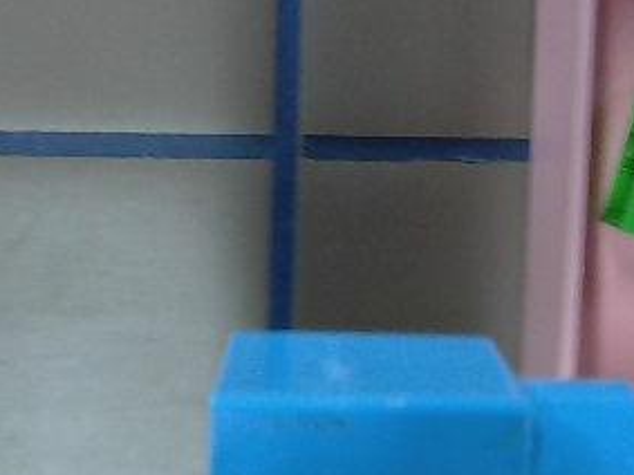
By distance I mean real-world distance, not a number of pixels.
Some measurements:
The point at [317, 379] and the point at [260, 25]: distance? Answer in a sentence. I'd say 310 mm.
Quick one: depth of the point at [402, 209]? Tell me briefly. Somewhere near 427 mm.
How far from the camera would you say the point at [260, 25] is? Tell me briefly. Roughly 417 mm.
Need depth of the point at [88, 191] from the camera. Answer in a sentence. It's 425 mm away.
